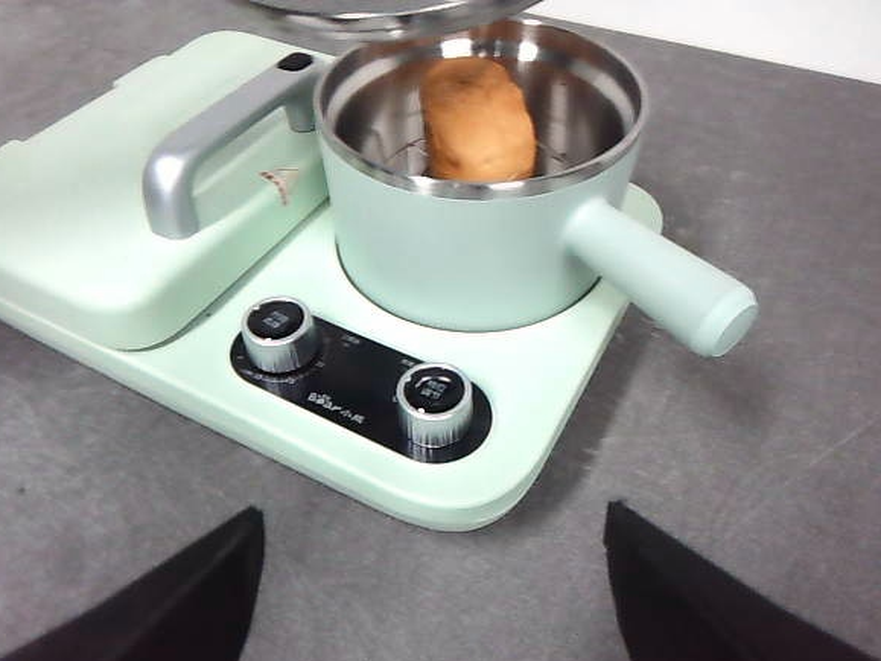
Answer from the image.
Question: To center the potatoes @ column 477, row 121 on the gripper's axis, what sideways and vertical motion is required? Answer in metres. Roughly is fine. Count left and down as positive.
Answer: -0.02, -0.06

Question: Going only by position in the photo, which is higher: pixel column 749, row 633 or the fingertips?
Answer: the fingertips

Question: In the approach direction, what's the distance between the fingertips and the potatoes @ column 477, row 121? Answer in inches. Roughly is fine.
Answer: 9

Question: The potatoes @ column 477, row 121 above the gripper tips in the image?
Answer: yes

